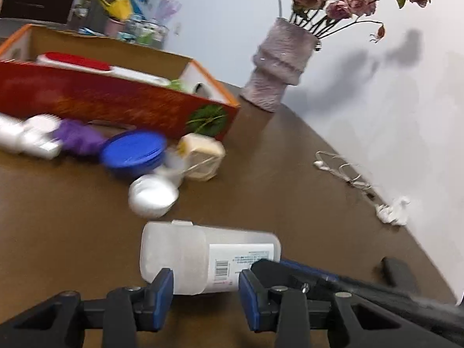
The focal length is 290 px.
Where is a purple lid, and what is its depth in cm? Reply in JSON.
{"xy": [77, 135], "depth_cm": 25.8}
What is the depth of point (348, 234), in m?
0.408
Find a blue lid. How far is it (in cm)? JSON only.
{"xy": [133, 151], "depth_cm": 28.1}
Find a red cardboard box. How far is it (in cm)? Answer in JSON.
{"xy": [116, 98], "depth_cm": 31.6}
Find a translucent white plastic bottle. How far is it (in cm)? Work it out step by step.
Pixel: (205, 255)
Opposite edges: (206, 293), (213, 226)
Apparent size = sqrt((213 - 206)^2 + (293 - 226)^2) = 67 px
True size ≈ 3.9 cm
Distance from the camera = focal length * true size / apparent size = 290 * 3.9 / 67 = 16.9 cm
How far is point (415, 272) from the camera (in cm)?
42.6
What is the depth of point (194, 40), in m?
1.548
